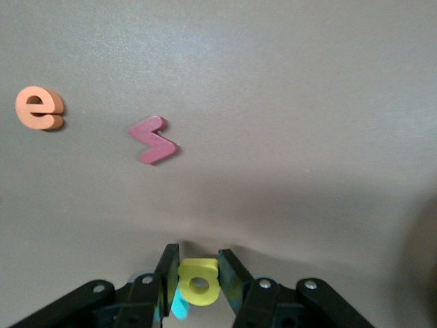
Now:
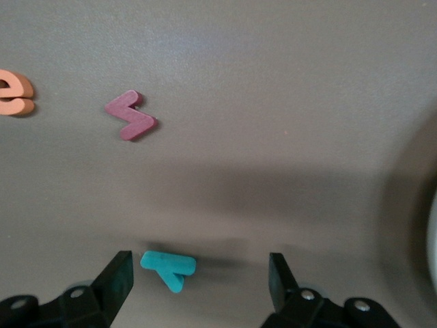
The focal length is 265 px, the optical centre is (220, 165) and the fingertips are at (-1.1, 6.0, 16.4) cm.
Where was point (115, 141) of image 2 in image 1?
[136, 163]
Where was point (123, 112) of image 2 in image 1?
[146, 136]
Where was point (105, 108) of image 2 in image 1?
[129, 131]
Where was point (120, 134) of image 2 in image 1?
[141, 158]
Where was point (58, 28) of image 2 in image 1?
[93, 50]
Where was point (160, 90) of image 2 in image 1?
[184, 117]
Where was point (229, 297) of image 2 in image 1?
out of view
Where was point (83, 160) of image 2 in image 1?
[103, 178]
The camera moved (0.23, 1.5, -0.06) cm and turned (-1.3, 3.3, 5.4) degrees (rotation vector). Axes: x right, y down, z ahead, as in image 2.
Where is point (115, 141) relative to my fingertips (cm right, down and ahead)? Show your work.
In image 1: (136, 163)
Lens distortion: small
Without the rotation = (136, 163) rotated by (1.3, -3.3, -5.4) degrees = (119, 166)
Disparity in y = 166 - 141 = 25 px
Pixels from centre = 166 - 165 = 1 px
Depth = (focal length * move down - pixels from centre * move ahead) / disparity = (265 * 1.5 - 1 * (-0.06)) / 25 = (397.5 - (-0.06)) / 25 = 397.56 / 25 = 15.9 cm
Right of the camera = (x - centre x) * depth / focal length = (115 - 220) * 15.9 / 265 = -6.3 cm
Down from the camera = (y - centre y) * depth / focal length = (141 - 165) * 15.9 / 265 = -1.4 cm
From the fingertips = (right, down, depth) - fingertips = (-6.3, -1.4, 15.9) - (-1.1, 6.0, 16.4) = (-5.2, -7.4, -0.5) cm
Between the fingers? no
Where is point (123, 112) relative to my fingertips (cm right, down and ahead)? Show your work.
In image 1: (146, 136)
Lens distortion: small
Without the rotation = (146, 136) rotated by (1.3, -3.3, -5.4) degrees = (126, 137)
Disparity in y = 137 - 112 = 25 px
Pixels from centre = 137 - 165 = -28 px
Depth = (focal length * move down - pixels from centre * move ahead) / disparity = (265 * 1.5 - (-28) * (-0.06)) / 25 = (397.5 - 1.68) / 25 = 395.82 / 25 = 15.8 cm
Right of the camera = (x - centre x) * depth / focal length = (123 - 220) * 15.8 / 265 = -5.8 cm
Down from the camera = (y - centre y) * depth / focal length = (112 - 165) * 15.8 / 265 = -3.2 cm
From the fingertips = (right, down, depth) - fingertips = (-5.8, -3.2, 15.8) - (-1.1, 6.0, 16.4) = (-4.7, -9.2, -0.6) cm
Between the fingers? no
